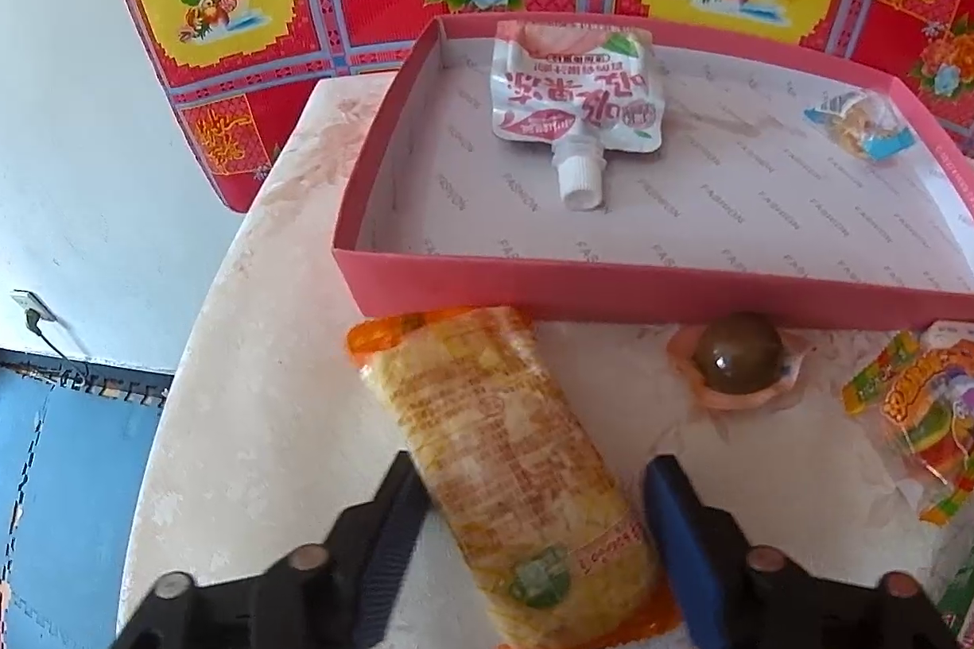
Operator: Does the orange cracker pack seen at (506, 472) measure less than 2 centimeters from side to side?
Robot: no
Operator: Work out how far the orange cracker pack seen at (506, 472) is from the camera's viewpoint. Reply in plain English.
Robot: I'd say 10.4 centimeters.
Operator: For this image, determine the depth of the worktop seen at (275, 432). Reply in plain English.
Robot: The worktop seen at (275, 432) sits about 12.6 centimeters away.
